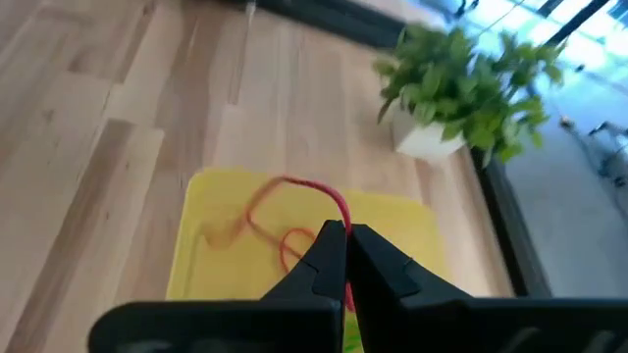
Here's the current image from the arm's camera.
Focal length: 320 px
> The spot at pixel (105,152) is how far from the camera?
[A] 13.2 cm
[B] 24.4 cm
B
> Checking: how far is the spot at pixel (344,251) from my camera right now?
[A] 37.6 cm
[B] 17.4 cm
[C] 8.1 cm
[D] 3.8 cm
C
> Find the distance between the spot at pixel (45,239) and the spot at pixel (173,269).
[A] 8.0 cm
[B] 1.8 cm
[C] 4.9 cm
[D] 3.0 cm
A
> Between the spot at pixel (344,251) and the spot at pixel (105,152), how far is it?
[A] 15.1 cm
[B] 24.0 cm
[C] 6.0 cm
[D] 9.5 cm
B
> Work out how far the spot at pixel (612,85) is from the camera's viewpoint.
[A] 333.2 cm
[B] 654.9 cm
A
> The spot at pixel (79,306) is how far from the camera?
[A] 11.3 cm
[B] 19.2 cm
B
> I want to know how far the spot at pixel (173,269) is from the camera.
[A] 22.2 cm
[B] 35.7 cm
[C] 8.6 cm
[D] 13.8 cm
A
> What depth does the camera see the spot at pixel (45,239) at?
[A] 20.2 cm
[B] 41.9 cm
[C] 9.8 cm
A
